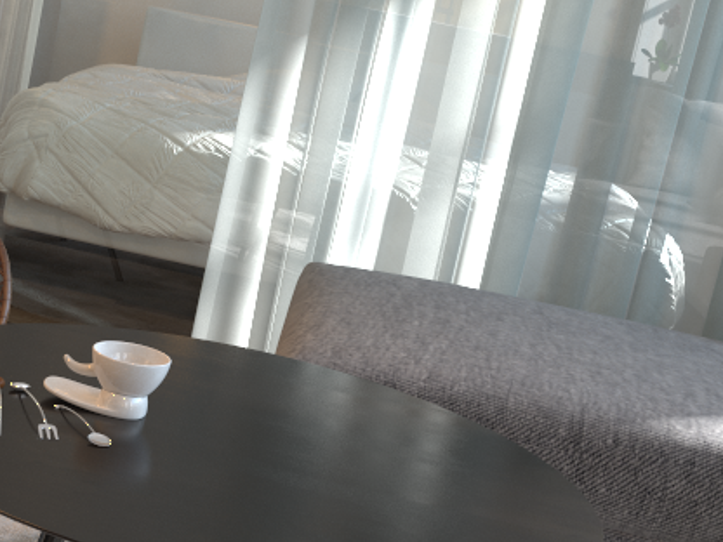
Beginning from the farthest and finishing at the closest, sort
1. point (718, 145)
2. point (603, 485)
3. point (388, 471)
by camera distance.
point (718, 145) > point (603, 485) > point (388, 471)

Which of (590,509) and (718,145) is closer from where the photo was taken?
(590,509)

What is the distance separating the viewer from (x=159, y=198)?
11.6 ft

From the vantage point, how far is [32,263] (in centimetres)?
357

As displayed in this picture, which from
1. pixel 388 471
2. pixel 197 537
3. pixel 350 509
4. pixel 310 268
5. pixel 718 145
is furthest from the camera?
pixel 718 145

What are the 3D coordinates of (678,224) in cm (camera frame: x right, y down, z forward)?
(70, -10, 354)

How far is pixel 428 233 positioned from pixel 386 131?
0.25 meters

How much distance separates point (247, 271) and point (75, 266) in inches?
16.0

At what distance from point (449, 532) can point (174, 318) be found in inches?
81.2

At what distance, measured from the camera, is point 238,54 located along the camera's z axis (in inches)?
137

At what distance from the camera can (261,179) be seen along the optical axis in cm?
353

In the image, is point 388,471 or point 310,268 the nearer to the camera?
point 388,471

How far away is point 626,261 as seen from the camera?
11.7 ft

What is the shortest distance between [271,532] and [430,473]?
35cm

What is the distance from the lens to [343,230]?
11.7 feet

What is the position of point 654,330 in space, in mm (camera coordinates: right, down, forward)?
(588, 121, 3216)

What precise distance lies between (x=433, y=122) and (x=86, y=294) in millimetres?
903

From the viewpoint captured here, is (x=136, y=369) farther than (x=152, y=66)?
No

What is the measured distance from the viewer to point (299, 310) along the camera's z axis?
286 centimetres

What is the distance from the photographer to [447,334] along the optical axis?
2736 millimetres

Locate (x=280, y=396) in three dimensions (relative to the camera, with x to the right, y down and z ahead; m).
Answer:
(-0.10, 0.16, 1.96)

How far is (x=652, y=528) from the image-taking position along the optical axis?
247cm

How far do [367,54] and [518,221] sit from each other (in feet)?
1.67
